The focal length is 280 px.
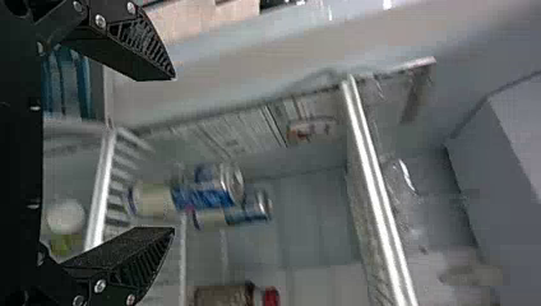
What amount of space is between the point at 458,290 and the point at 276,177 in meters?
0.381

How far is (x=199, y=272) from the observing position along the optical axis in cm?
46.0

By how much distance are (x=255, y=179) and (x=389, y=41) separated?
0.401m

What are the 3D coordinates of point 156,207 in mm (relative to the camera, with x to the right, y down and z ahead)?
(-136, 64, 317)

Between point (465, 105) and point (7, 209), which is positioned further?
point (465, 105)

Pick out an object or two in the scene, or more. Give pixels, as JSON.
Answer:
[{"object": "red-capped bottle", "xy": [223, 295]}]

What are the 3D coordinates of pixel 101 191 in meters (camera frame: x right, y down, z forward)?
(-0.186, 0.043, 0.296)

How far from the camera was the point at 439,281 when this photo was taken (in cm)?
47.1

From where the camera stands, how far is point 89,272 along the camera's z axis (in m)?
0.107

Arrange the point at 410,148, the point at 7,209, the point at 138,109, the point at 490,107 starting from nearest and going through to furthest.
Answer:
the point at 7,209
the point at 138,109
the point at 490,107
the point at 410,148

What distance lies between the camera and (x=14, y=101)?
0.255ft

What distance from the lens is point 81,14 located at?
0.104 m

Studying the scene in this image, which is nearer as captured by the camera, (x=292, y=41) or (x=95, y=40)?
(x=95, y=40)

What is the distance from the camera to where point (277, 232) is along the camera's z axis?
0.585 metres

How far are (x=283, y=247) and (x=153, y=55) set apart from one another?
493mm

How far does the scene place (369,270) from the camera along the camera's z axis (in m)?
0.484

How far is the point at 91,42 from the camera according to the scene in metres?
0.124

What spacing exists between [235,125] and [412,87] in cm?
23.5
